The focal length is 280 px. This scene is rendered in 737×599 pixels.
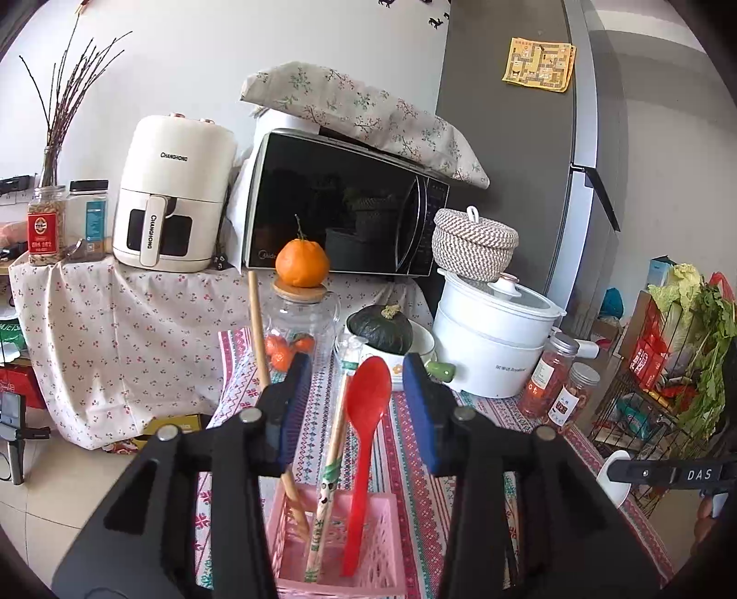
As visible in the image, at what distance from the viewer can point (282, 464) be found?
6.6 centimetres

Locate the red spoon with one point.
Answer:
[364,415]

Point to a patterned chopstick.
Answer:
(330, 479)

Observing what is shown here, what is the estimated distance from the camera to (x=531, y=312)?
1.182 ft

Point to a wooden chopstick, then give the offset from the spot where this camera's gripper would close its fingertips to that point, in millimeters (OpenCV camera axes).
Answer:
(258,332), offset (-48, -14, 5)

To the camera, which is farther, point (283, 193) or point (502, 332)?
point (283, 193)

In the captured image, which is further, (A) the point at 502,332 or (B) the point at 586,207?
(B) the point at 586,207

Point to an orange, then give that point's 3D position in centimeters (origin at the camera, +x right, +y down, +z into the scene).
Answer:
(302,263), at (-7.5, -3.7, 39.0)

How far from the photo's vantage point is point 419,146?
0.532m

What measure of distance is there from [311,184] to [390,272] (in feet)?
0.892

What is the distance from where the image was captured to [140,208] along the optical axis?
37.6 cm

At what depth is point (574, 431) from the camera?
13.42 inches

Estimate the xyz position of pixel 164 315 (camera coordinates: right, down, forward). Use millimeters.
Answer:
(-360, 49, 444)

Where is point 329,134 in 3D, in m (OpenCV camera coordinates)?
(-0.049, -0.284, 0.462)

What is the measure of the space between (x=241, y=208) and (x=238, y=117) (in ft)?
1.176

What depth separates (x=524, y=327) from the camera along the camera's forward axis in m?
0.370

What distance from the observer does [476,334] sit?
40.6cm

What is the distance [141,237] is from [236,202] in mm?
197

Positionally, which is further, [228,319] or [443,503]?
[228,319]

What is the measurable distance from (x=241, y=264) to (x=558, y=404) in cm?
59.5

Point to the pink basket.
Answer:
(383, 549)

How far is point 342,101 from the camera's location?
42.0cm
